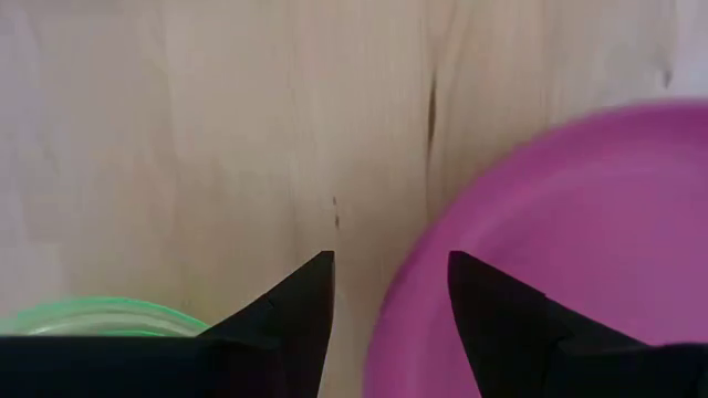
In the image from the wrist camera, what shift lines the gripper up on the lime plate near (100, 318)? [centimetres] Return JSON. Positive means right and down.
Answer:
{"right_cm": -11.3, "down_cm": 3.7}
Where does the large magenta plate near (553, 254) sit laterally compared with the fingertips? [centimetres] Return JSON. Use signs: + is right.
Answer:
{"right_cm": 6.9}
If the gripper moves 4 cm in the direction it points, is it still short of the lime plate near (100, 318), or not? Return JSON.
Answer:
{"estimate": false}
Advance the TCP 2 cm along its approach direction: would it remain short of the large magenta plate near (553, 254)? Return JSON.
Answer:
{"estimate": true}
